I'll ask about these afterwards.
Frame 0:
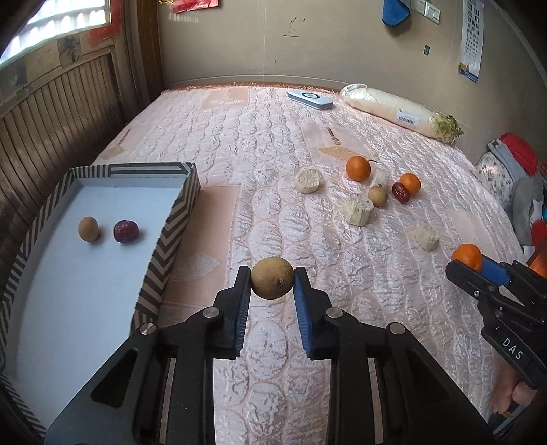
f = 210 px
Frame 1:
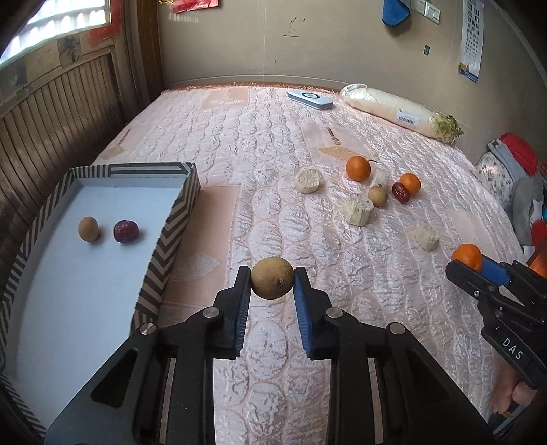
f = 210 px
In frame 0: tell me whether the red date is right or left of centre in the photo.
left
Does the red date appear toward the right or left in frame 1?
left
